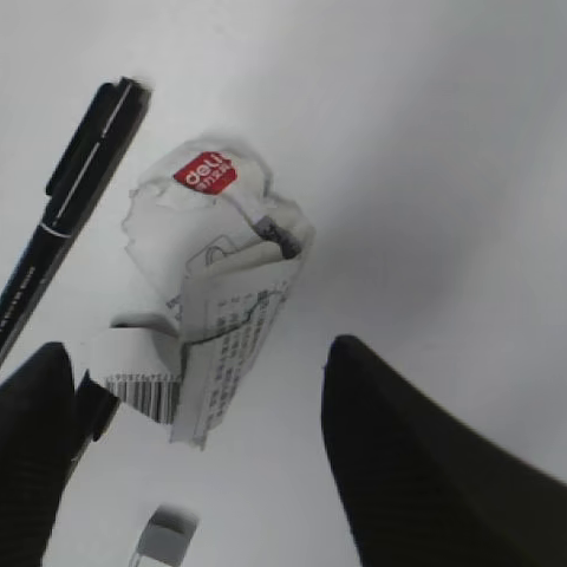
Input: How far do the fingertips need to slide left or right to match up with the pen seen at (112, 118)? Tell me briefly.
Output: 2.3 cm left, roughly.
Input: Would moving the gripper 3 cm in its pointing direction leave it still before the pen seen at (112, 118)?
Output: yes
